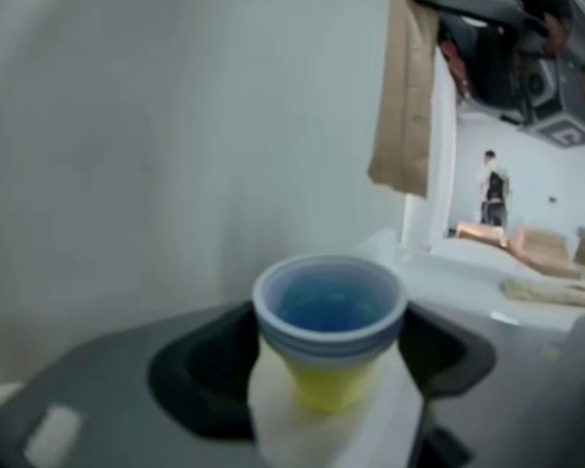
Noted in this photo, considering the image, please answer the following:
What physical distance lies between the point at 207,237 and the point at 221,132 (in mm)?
169

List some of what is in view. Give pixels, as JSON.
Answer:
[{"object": "bottle", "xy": [328, 308]}]

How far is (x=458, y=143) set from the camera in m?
2.595

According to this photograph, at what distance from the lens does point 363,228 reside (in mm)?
691

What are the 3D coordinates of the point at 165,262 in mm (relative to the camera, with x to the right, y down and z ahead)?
(-198, 48, 268)

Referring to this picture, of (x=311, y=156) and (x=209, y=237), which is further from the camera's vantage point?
(x=311, y=156)

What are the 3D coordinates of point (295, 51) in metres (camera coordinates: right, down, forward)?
(-0.011, -0.381, 0.281)

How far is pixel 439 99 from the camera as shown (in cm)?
69.3

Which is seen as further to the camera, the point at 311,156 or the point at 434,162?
the point at 434,162

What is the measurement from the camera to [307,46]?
0.293m

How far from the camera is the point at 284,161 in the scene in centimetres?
35.9

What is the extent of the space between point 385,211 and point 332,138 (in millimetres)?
535

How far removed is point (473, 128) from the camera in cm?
229.3

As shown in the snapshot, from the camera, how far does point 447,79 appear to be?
129.5 cm

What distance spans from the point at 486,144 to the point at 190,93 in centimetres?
481.5

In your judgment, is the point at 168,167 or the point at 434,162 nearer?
the point at 168,167

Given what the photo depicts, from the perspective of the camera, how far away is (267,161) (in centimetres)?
33.3

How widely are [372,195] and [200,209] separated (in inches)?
24.39
